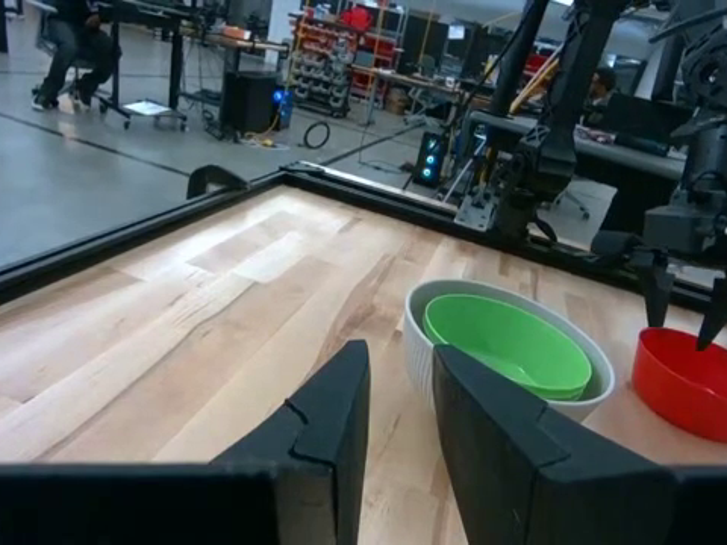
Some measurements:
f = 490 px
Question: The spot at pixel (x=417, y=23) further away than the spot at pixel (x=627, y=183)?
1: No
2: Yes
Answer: 2

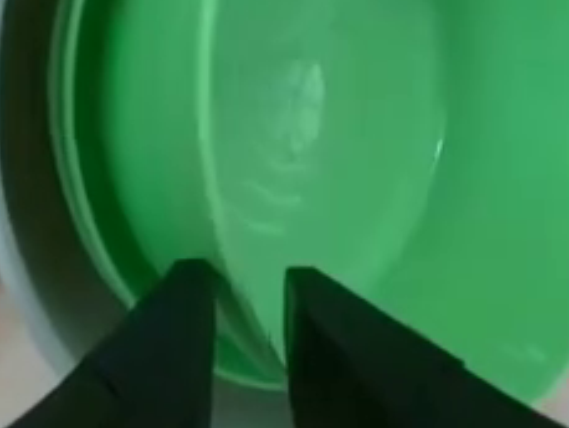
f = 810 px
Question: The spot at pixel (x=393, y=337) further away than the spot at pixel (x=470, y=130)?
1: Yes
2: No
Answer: 2

